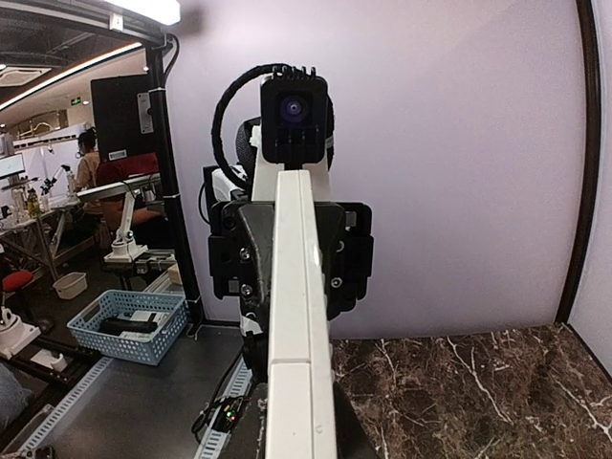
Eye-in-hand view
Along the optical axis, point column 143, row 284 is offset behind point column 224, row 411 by 72.2 cm.
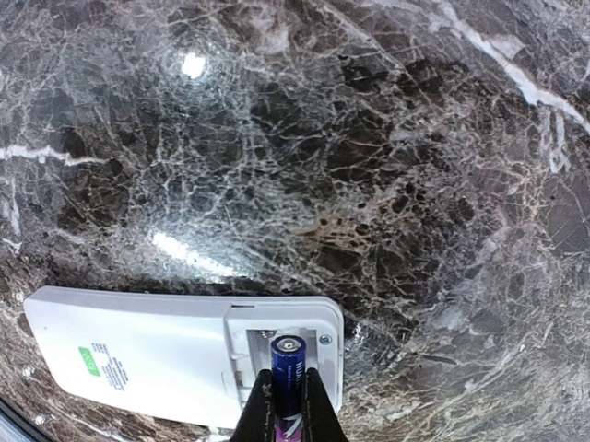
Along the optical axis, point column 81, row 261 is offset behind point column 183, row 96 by 2.1 cm.
